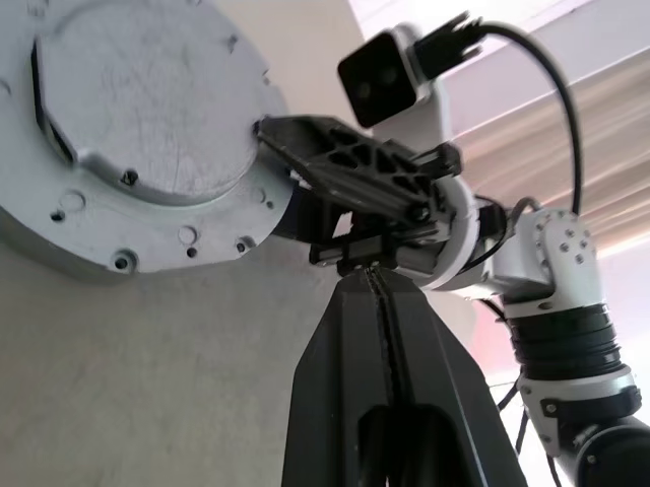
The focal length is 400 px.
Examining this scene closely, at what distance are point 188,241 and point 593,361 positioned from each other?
233 millimetres

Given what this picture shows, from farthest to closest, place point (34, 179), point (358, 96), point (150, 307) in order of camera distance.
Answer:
point (358, 96), point (150, 307), point (34, 179)

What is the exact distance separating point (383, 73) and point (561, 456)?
245 mm

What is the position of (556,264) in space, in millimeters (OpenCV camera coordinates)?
(133, 11, 227)

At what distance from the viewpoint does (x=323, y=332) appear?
2.76 inches

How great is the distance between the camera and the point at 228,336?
7.20 inches

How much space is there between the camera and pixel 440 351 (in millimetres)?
65

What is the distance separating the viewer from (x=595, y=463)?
0.711 feet

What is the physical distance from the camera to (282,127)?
12.6cm

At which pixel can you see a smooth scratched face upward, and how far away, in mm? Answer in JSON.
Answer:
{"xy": [142, 112], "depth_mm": 104}

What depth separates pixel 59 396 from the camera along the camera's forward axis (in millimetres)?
117

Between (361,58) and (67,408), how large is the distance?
190 mm

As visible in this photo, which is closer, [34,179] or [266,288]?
[34,179]

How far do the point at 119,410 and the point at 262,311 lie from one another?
0.089m

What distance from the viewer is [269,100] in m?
0.133

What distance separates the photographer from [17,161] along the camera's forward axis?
0.091 metres

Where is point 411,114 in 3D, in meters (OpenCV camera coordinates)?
(0.045, -0.067, 0.204)

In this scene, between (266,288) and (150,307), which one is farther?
(266,288)
